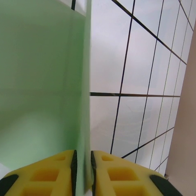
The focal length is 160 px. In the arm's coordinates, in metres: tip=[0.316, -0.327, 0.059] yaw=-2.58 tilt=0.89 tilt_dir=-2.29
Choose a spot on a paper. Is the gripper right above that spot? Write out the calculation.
Paper: pixel (25, 82)
Going straight down, the gripper lands at: (35, 133)
Offset right in the image: about -0.005 m
Offset up in the image: about 0.041 m
Image right, in the arm's axes = (cos(yaw), sin(yaw)) = (cos(-2.58), sin(-2.58)) = (-0.846, -0.533)
Image up, in the arm's axes = (-sin(yaw), cos(yaw)) = (0.533, -0.846)
Move = offset right * image right + offset up * image up = -0.005 * (-0.846, -0.533) + 0.041 * (0.533, -0.846) = (0.026, -0.032) m
Goal = tip + move = (0.316, -0.327) + (0.026, -0.032) = (0.342, -0.359) m
Distance to move = sqrt(0.026^2 + (-0.032)^2) = 0.041 m
Lined up (within 0.02 m)? 0.041 >= 0.02, so no
